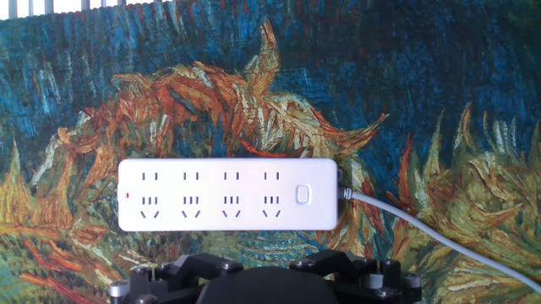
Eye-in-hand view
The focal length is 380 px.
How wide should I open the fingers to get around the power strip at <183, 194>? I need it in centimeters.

~7 cm.

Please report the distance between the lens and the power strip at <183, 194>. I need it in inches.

~16 in.

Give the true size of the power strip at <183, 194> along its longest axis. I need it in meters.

~0.23 m.

